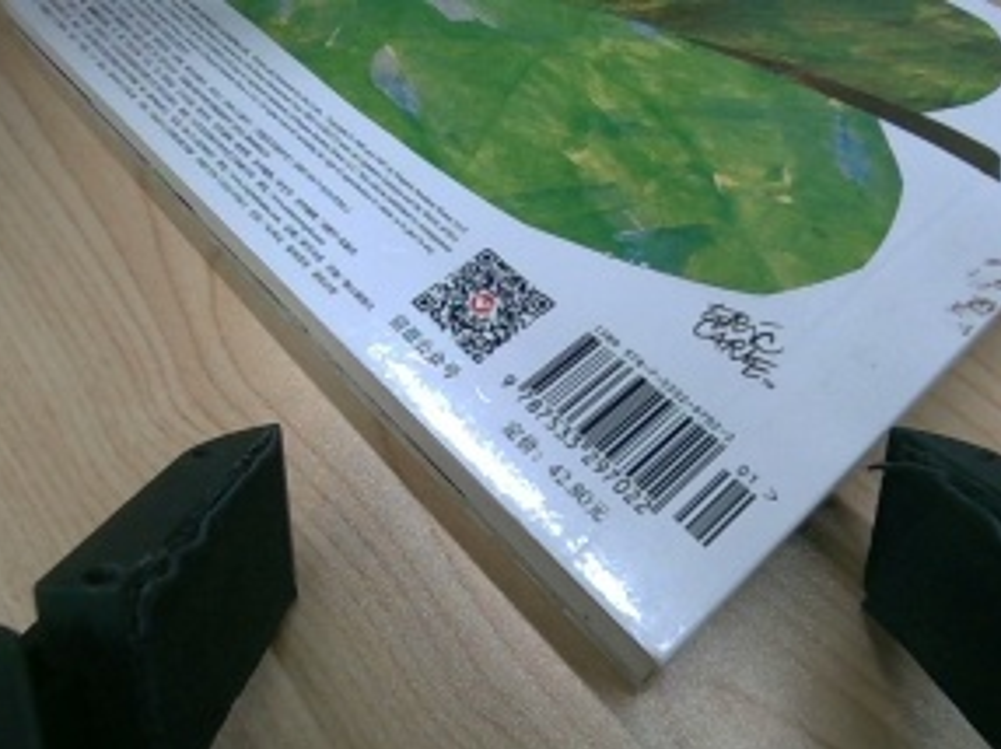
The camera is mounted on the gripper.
To pick up the QR code seen at (484, 306), how wide is it across? (Unit: meters)
0.013 meters
how far away is the QR code seen at (484, 306) from the book seen at (638, 229)
(Unit: meters)
0.026 meters
What's the physical length of the barcode seen at (624, 418)? (Unit: meters)
0.023 meters
What's the depth to the barcode seen at (624, 418)? (Unit: meters)
0.097 meters
